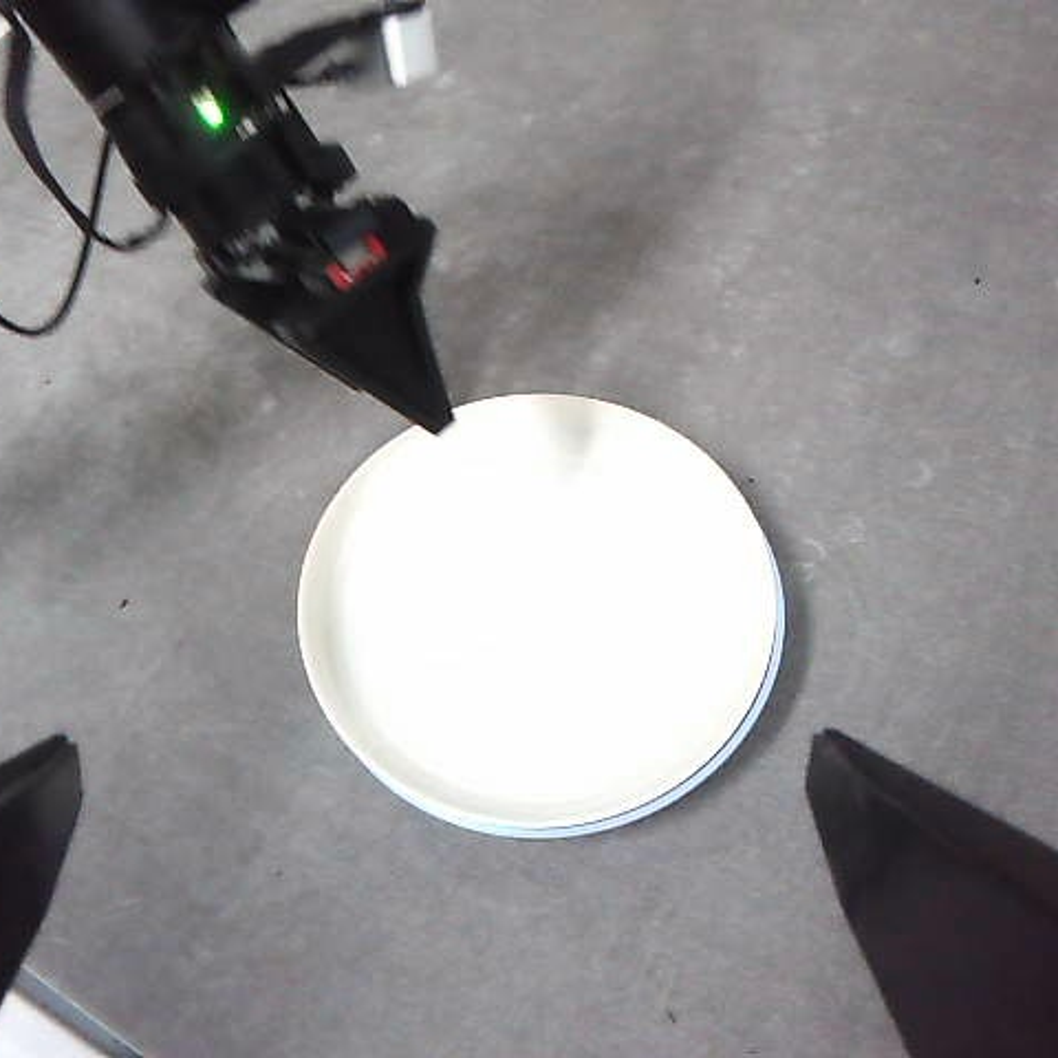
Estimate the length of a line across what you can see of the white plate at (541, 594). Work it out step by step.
Real span ≈ 19.9 cm
Edge pixels: (331, 720), (749, 511)
Apparent span = √((749 - 331)² + (720 - 511)²) = 467 px
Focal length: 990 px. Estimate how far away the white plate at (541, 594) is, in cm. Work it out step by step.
Depth = focal length × real span / apparent span = 990 × 19.9 / 467 = 42.2 cm
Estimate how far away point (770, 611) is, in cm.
40.6
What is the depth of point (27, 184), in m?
0.72
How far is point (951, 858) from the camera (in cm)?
9.1
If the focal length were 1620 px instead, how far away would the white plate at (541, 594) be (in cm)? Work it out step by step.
Depth = focal length × real span / apparent span = 1620 × 19.9 / 467 = 69.0 cm
